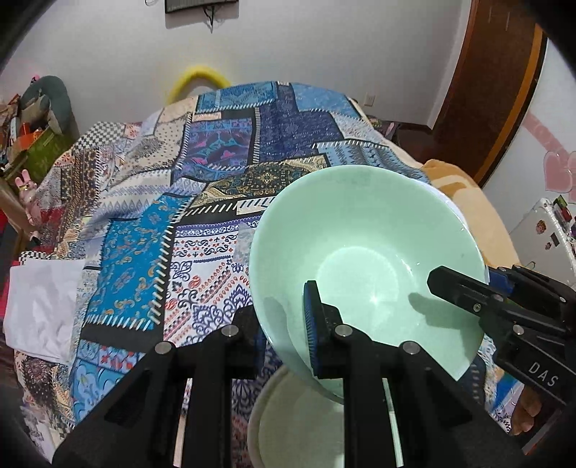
Question: From the camera's point of view, which is nearer: the patchwork bedspread located at x=151, y=230 or pixel x=181, y=94? Format: JSON
Answer: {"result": "patchwork bedspread located at x=151, y=230"}

Question: Is the green bowl located at x=364, y=259 more in the foreground than pixel x=434, y=343? Format: JSON
Answer: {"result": false}

Question: Distance from camera: which is greater, pixel x=287, y=221 or pixel x=381, y=277? Format: JSON
Answer: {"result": "pixel x=381, y=277"}

Question: Pixel x=273, y=355 and pixel x=103, y=172: how much farther off is the second one? Measure in cm. Format: JSON
Answer: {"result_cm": 34.9}

Question: Checking: how far is pixel x=210, y=290 from my camera right now? Measure in cm. Format: JSON
Answer: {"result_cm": 23.2}

